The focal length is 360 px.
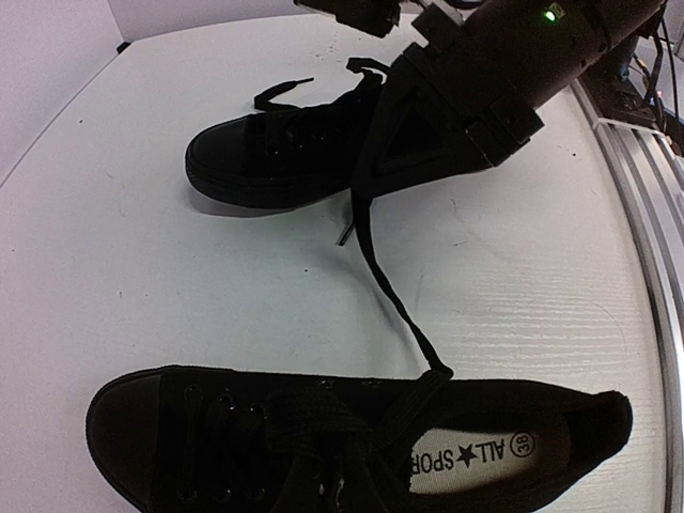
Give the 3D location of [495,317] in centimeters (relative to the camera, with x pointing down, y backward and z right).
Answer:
(4.0, -19.6, 9.5)

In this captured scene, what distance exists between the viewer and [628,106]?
26.8 cm

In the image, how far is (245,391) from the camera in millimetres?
147

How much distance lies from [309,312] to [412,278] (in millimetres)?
65

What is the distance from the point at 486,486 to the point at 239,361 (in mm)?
147

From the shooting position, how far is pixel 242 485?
124mm

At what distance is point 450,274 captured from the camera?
215 mm

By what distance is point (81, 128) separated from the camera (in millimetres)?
385

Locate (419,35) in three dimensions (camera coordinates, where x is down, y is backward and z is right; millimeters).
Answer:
(-276, -405, 112)

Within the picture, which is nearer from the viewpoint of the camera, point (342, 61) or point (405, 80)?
point (405, 80)

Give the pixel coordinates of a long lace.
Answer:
[394, 301]

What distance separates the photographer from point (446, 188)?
0.25 m

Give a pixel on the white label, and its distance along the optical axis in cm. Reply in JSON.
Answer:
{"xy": [460, 461], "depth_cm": 14.0}

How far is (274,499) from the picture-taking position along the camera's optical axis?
0.399 ft

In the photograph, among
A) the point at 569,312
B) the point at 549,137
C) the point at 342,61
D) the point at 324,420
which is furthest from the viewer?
the point at 342,61

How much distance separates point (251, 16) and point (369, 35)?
25.4cm

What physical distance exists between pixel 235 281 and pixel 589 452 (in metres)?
0.21

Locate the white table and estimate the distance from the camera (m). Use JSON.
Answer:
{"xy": [128, 278], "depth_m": 0.240}

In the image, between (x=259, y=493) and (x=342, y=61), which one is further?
(x=342, y=61)

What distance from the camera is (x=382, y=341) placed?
0.646 ft
